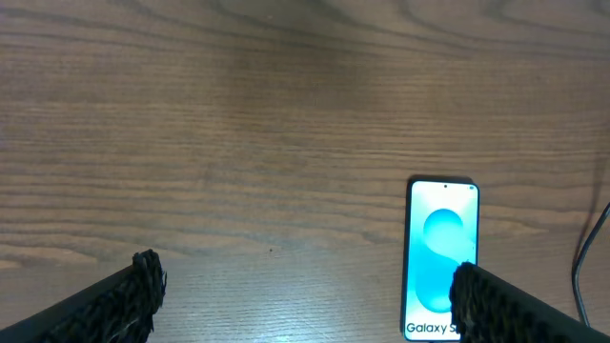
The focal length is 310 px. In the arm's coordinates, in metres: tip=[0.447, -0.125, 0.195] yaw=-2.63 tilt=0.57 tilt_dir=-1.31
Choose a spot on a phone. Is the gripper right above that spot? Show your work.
Phone: at (441, 220)
Spot straight below the gripper: (271, 226)
Offset right in the picture ~ 0.168 m
Offset up in the picture ~ 0.007 m
Picture right, in the arm's axes = (cos(yaw), sin(yaw)) = (cos(-2.63), sin(-2.63)) = (-0.872, -0.490)
Picture up, in the arm's axes = (-sin(yaw), cos(yaw)) = (0.490, -0.872)
Move = offset right * picture right + offset up * picture up = 0.168 * (-0.872, -0.490) + 0.007 * (0.490, -0.872) = (-0.143, -0.088) m
Goal = tip + move = (0.447, -0.125) + (-0.143, -0.088) = (0.304, -0.213) m
Length of the move = sqrt((-0.143)**2 + (-0.088)**2) = 0.168 m
Lined up (within 0.02 m)? 0.168 >= 0.02, so no
